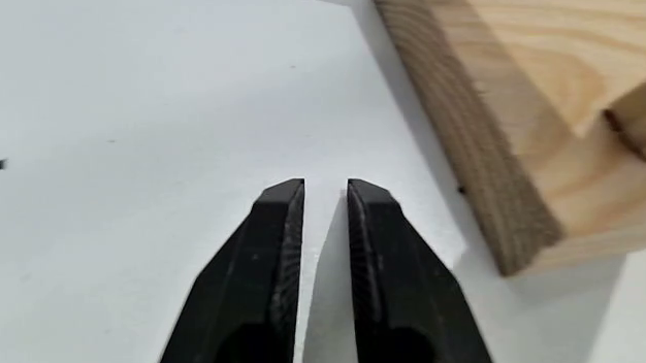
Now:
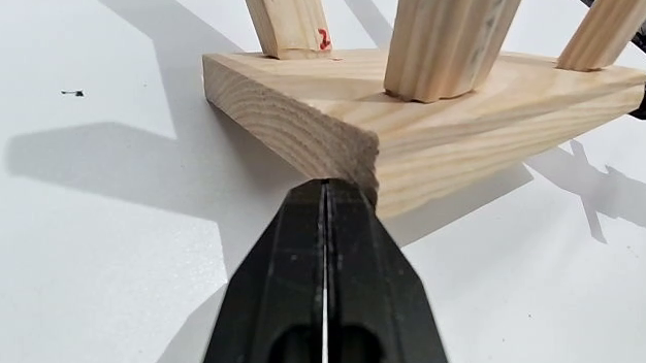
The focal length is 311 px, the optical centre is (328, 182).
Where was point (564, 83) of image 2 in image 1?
out of view
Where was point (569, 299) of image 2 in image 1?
out of view
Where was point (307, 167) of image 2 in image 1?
moved
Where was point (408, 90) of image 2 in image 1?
moved
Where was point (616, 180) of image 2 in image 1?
out of view
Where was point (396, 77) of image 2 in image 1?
moved
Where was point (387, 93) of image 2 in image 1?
moved
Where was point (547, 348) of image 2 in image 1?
out of view
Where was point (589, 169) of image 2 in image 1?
out of view
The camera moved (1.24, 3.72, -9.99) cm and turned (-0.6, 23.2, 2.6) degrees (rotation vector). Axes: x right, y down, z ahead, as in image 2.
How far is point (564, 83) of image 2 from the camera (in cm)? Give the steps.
Match in image 1: out of view, so can't triangulate
Depth by eye ≈ 15.7 cm
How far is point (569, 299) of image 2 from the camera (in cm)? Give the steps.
Match in image 1: out of view, so can't triangulate
Depth by eye ≈ 20.1 cm
